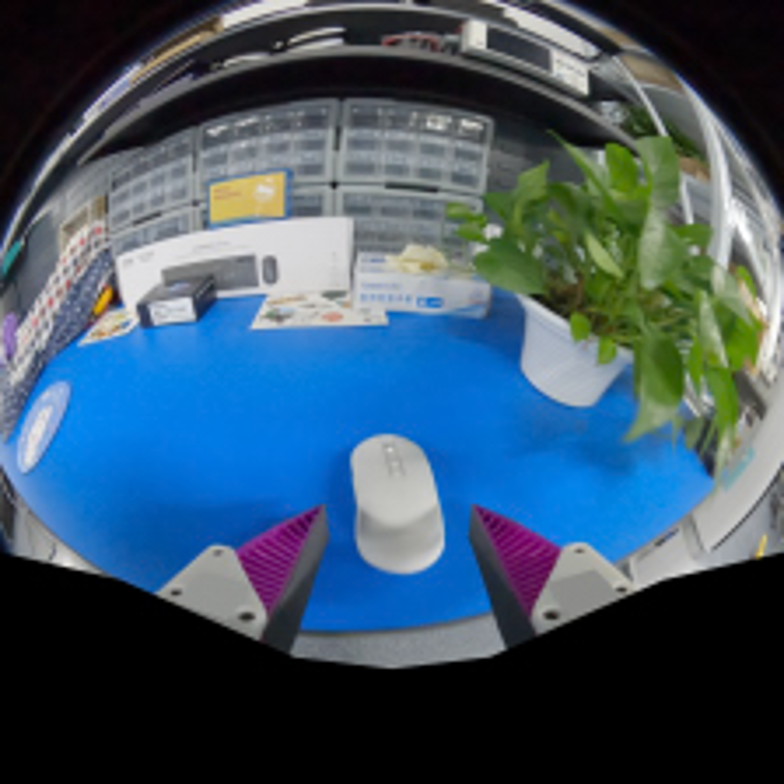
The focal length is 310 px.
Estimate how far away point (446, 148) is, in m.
0.42
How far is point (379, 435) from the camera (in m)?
0.27
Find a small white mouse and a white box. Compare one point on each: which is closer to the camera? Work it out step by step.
Small white mouse: pixel (397, 509), depth ≈ 19.7 cm
White box: pixel (379, 285), depth ≈ 45.0 cm
Comparison: 19.7 < 45.0
Answer: small white mouse
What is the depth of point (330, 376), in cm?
34.8
